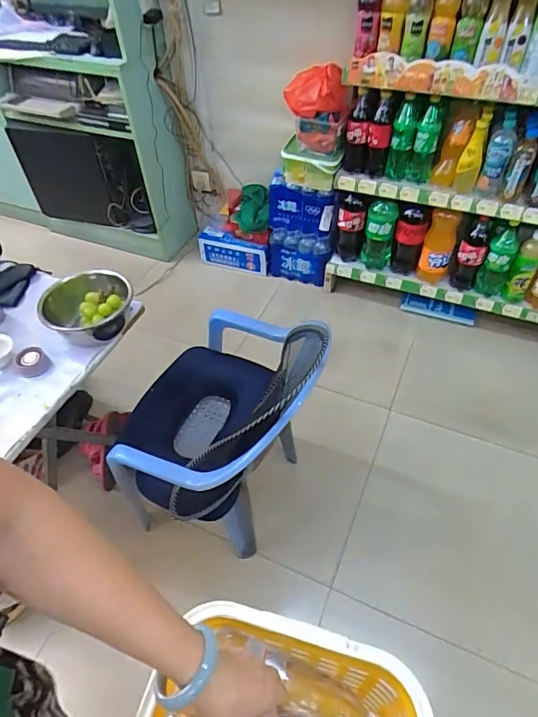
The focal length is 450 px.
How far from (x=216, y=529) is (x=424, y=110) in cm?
132.7

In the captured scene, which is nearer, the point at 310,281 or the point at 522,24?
the point at 522,24

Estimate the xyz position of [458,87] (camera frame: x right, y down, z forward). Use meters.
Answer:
(0.503, -0.717, 1.202)

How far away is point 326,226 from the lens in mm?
1709

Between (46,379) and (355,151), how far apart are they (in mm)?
1147

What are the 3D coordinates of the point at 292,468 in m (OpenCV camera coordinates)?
(0.073, 0.338, 1.394)

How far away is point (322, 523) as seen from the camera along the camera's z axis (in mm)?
1286

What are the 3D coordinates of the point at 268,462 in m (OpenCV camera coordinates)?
(-0.001, 0.321, 1.407)

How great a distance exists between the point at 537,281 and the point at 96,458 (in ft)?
4.947

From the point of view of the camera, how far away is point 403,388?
1698 millimetres

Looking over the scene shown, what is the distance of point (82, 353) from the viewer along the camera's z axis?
38.70 inches

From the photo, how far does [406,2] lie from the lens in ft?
3.668

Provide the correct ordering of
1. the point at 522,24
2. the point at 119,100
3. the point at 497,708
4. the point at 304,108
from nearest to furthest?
the point at 497,708 → the point at 522,24 → the point at 304,108 → the point at 119,100

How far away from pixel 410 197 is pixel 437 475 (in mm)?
878

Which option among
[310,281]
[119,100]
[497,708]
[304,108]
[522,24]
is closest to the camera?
[497,708]

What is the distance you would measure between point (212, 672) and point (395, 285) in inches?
61.67

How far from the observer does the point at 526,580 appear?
1.140 m

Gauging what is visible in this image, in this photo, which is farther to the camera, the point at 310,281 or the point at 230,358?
the point at 310,281

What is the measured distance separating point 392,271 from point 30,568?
161.9 cm

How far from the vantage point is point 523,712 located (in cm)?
95.9

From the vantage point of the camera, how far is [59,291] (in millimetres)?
1013

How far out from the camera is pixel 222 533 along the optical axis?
1.283 metres

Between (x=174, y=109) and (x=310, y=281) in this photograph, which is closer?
(x=174, y=109)
